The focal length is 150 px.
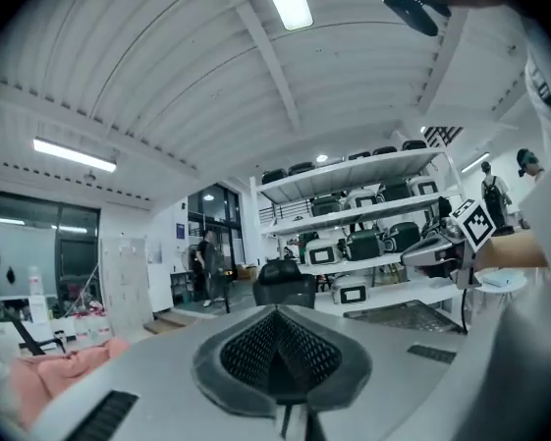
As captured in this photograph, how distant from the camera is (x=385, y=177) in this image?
1384 mm

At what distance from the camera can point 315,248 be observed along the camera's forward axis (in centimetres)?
131.6

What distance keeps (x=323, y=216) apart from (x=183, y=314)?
3003 mm

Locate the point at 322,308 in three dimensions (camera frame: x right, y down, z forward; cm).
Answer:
(40.7, 75.4, 110.6)

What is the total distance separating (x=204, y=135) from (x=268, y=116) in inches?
34.36

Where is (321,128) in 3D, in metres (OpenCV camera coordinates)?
(0.612, -1.248, 1.789)

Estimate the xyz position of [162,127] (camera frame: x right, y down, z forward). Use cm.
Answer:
(-138.3, -118.4, 142.1)

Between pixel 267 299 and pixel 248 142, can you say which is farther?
pixel 248 142

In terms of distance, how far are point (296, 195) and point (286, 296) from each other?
1090 millimetres

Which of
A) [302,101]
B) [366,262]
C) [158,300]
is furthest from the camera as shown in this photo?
[158,300]

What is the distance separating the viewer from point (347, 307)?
101.3 cm

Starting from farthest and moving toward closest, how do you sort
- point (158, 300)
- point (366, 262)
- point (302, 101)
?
point (158, 300), point (302, 101), point (366, 262)

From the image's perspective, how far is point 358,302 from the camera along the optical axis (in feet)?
3.430

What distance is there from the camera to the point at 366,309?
90.2 cm

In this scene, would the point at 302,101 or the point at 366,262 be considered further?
the point at 302,101

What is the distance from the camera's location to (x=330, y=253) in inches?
49.07

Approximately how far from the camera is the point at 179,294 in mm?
2936

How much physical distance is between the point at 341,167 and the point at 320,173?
0.603 ft

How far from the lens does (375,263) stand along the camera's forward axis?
0.939 meters

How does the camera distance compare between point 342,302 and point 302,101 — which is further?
point 302,101

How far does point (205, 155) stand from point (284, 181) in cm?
157.1

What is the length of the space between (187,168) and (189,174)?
10.6 centimetres

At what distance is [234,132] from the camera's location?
71.86 inches
